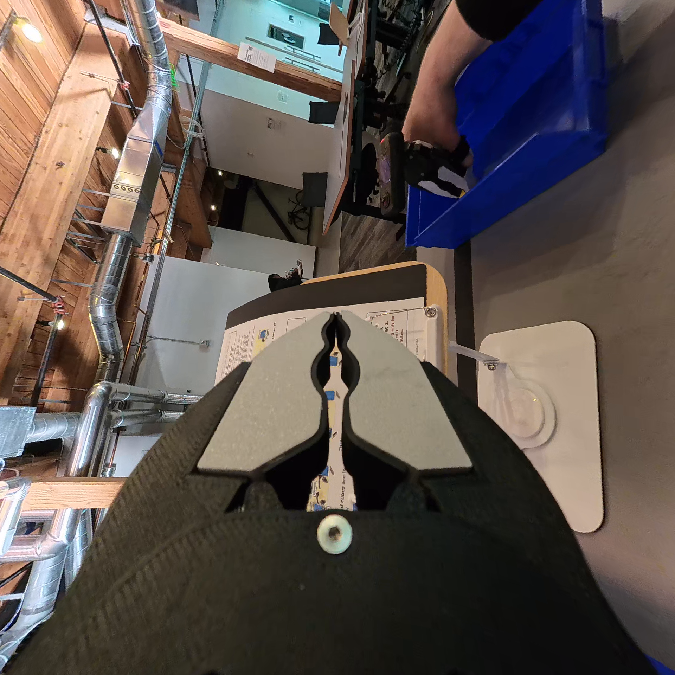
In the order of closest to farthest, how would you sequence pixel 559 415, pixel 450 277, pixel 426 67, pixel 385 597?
pixel 385 597 < pixel 559 415 < pixel 426 67 < pixel 450 277

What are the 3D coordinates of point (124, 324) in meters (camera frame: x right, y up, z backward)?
(-2.764, 0.171, -3.671)

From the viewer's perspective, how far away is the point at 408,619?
4.0 centimetres

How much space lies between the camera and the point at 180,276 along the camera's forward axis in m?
4.565

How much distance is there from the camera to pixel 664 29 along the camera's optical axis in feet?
0.916

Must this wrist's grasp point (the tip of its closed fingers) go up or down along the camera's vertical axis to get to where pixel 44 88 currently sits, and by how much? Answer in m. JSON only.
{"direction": "up", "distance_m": 2.324}

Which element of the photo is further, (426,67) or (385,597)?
(426,67)

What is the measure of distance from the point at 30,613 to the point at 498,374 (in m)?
3.933

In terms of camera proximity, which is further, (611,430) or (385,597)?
(611,430)

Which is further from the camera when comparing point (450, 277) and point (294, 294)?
point (450, 277)

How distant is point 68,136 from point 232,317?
373.3 centimetres

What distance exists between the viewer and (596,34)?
0.306 metres

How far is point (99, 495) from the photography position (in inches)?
83.75

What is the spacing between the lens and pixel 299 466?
6.8 centimetres

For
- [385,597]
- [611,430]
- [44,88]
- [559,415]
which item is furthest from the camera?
[44,88]

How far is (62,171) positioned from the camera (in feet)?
8.664

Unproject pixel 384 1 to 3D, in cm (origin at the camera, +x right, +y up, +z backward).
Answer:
(59.1, 425.9, -359.0)

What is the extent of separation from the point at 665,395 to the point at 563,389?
8.4 centimetres

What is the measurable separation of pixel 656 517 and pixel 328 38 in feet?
16.962

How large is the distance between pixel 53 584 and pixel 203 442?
385.2 centimetres

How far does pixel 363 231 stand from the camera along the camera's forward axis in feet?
13.470

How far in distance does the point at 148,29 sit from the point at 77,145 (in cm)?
142.8

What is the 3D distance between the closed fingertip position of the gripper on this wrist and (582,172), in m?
0.401

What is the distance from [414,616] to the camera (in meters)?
0.040

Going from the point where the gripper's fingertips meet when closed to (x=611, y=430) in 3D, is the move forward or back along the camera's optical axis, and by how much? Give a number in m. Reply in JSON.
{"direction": "forward", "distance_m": 0.139}

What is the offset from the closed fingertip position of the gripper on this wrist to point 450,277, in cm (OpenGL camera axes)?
(22.8, 11.1, -42.9)

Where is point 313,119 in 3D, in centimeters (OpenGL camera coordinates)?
(-26.9, 247.7, -321.5)
